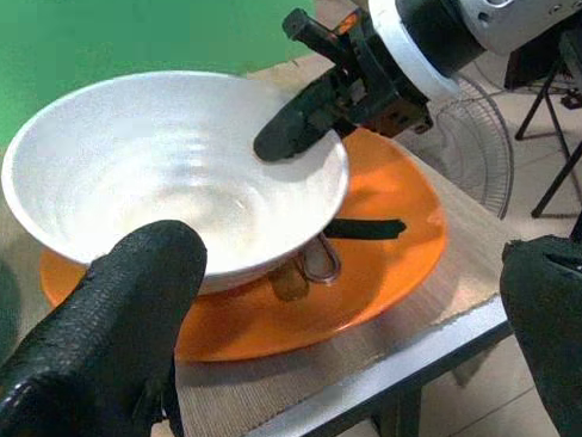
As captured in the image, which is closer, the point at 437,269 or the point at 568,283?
the point at 568,283

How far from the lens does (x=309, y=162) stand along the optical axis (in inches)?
10.88

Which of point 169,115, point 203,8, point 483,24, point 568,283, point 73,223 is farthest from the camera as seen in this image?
point 203,8

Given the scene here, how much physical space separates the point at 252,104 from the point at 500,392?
0.80 meters

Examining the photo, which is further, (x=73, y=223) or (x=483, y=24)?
(x=73, y=223)

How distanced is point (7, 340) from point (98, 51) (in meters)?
0.25

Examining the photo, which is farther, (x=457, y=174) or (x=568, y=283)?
(x=457, y=174)

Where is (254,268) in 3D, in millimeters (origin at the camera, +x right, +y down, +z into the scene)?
(-15, 21, 209)

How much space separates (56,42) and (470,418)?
2.761 feet

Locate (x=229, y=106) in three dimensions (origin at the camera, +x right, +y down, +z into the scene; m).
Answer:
(-0.039, -0.071, 0.313)

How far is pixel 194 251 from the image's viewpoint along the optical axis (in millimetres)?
96

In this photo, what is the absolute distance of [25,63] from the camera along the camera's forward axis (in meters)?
0.40

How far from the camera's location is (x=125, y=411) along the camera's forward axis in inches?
2.70

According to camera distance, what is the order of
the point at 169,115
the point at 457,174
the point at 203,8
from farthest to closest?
the point at 457,174 > the point at 203,8 > the point at 169,115

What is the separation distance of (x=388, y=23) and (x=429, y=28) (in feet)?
0.06

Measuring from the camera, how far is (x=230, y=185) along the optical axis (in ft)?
1.02

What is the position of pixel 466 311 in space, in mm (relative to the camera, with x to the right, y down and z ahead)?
(89, 47, 245)

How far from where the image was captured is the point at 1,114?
411mm

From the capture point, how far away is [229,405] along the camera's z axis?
22.5 cm

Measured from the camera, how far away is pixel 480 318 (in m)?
0.24

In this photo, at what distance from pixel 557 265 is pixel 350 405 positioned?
0.519 ft

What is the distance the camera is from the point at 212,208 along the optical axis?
0.995ft

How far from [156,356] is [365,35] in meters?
0.19
